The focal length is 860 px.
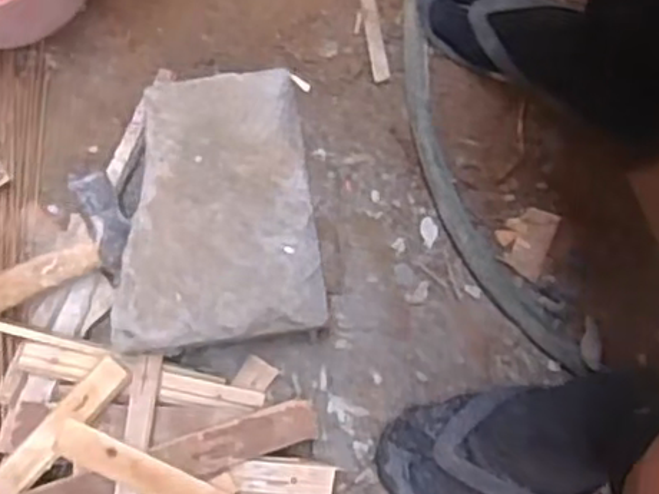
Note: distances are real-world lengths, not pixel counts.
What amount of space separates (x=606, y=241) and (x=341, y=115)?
27.0 cm

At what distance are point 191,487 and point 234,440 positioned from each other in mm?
47

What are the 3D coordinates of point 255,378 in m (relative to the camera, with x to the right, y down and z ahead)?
(-0.061, 0.108, 0.726)

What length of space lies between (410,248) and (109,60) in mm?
337

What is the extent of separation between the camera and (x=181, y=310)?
66.2 centimetres

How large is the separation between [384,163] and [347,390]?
8.42 inches

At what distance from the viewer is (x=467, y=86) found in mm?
829

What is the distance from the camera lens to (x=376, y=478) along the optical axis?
73.9 centimetres

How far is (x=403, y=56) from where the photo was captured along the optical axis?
2.725ft

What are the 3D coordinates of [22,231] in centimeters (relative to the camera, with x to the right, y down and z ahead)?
(-27.4, -1.4, 76.4)

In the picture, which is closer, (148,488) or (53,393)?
(148,488)

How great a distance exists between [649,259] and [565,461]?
21.1cm

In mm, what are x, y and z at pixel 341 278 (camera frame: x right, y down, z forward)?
(11, 27, 774)

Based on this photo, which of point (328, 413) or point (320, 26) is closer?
point (328, 413)

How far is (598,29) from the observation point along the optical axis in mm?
785

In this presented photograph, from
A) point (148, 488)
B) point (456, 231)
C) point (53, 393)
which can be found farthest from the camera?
point (456, 231)

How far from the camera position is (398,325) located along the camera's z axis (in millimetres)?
773

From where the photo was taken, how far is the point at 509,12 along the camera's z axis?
810mm

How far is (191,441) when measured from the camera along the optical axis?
2.189 ft

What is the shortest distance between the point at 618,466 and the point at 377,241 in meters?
0.27

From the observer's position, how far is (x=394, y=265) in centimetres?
78.9

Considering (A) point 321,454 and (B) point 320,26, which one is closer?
(A) point 321,454

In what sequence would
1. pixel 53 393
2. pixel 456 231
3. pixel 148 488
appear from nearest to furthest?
pixel 148 488
pixel 53 393
pixel 456 231
